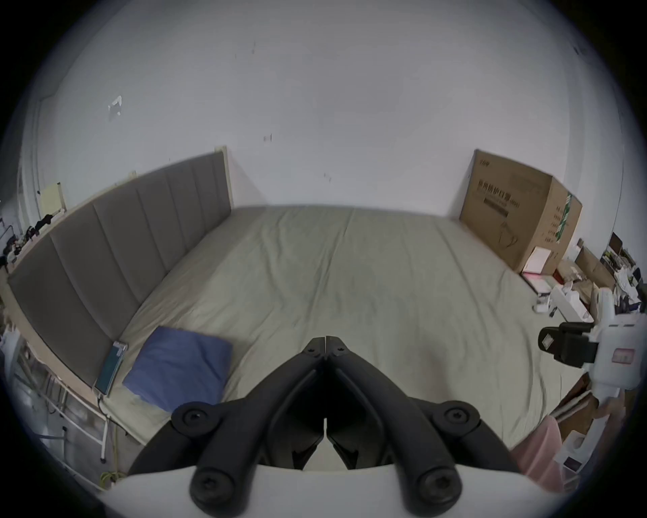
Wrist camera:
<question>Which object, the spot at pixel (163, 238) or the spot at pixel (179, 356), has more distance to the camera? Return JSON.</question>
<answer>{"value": "spot at pixel (163, 238)"}</answer>
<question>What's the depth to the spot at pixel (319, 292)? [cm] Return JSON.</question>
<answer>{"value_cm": 50.3}</answer>
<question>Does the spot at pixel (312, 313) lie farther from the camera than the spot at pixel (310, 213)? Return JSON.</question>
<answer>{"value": false}</answer>
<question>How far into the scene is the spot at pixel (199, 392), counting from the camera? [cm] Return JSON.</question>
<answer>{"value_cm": 25.0}</answer>
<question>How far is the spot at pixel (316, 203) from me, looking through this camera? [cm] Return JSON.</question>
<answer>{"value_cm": 107.6}</answer>
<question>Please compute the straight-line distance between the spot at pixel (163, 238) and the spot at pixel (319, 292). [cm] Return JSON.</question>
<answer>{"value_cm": 56.6}</answer>
